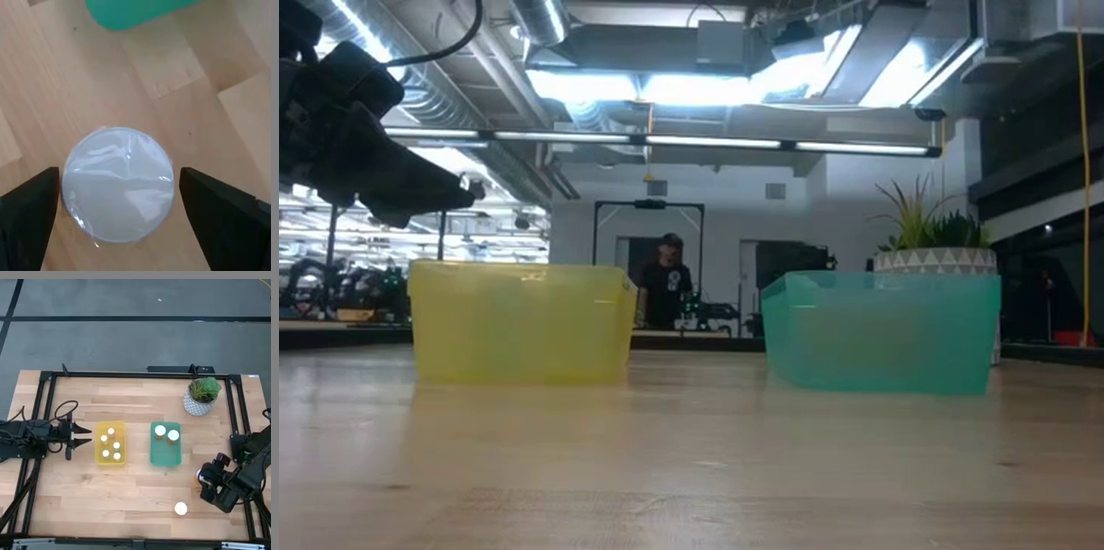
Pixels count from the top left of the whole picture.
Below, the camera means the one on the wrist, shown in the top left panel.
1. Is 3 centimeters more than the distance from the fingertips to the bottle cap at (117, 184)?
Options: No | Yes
Yes
